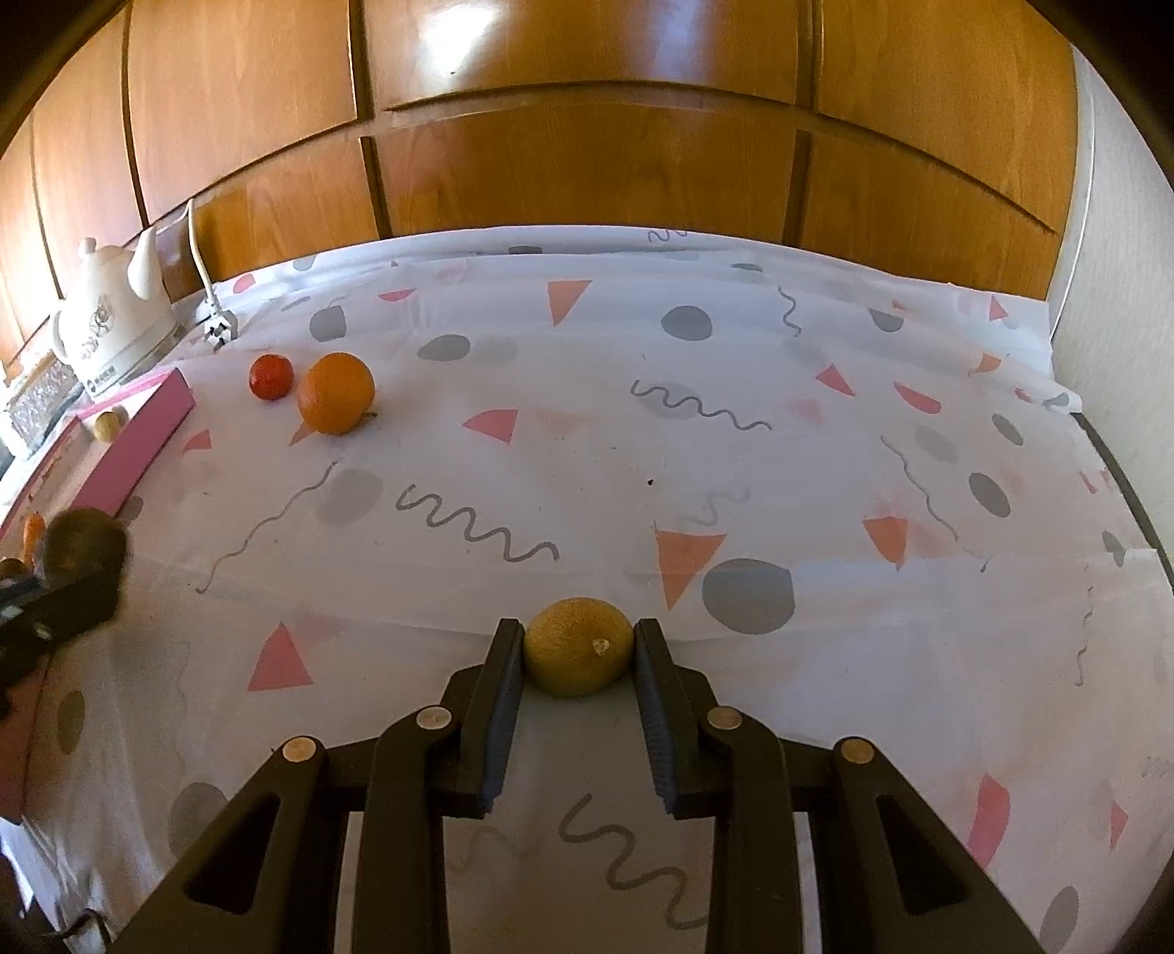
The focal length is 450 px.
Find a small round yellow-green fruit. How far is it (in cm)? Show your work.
Location: (577, 647)
Endpoints: (570, 598), (586, 694)
Span in the image = √((586 - 570)² + (694 - 598)²) = 97 px
True span ≈ 2.5 cm
Distance from the camera = focal length · true span / span in the image = 450 · 2.5 / 97 = 11.6 cm
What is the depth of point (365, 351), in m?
0.240
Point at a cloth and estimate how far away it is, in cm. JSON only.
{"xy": [837, 472], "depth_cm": 16.8}
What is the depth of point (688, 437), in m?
0.183
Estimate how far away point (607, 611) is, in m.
0.114
